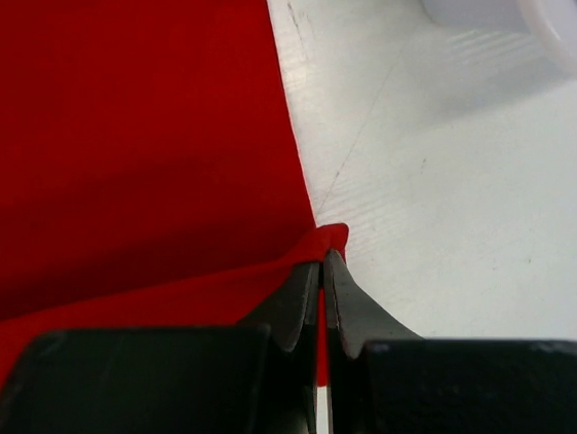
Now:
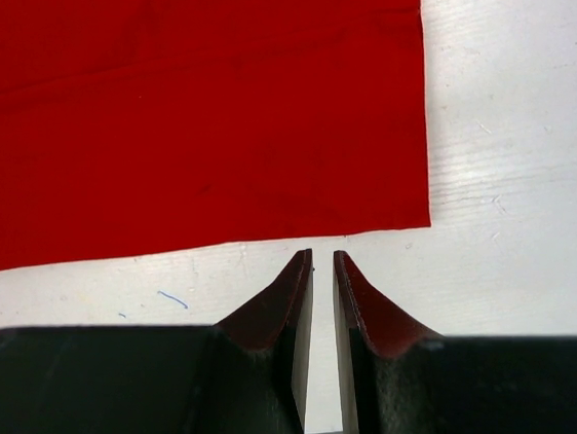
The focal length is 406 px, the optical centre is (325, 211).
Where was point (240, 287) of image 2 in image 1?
out of view
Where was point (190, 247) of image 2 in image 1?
out of view
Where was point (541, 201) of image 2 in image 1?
hidden
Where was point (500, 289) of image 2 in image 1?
out of view
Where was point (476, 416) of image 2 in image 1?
on the gripper
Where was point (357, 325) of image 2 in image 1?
on the gripper
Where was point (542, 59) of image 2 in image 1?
[469, 290]
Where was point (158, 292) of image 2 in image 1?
out of view
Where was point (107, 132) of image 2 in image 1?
out of view
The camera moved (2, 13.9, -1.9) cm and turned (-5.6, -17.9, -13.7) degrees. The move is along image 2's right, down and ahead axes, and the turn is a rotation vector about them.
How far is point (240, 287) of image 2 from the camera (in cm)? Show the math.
Match in image 1: out of view, so can't triangulate
Estimated depth ≈ 28.5 cm
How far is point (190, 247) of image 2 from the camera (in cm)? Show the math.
Match in image 1: out of view, so can't triangulate
Estimated depth ≈ 27.9 cm
